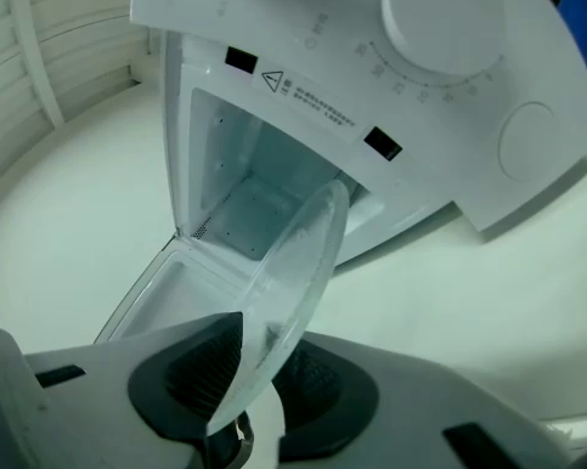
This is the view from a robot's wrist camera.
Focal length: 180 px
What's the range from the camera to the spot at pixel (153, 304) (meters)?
Estimated at 0.256 m.
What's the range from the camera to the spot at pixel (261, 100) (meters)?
Estimated at 0.105 m.
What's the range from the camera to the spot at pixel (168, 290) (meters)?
Estimated at 0.279 m.
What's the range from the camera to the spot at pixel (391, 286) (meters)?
Estimated at 0.153 m.
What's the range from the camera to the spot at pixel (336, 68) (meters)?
Estimated at 0.078 m.
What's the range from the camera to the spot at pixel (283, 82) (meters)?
Estimated at 0.092 m.
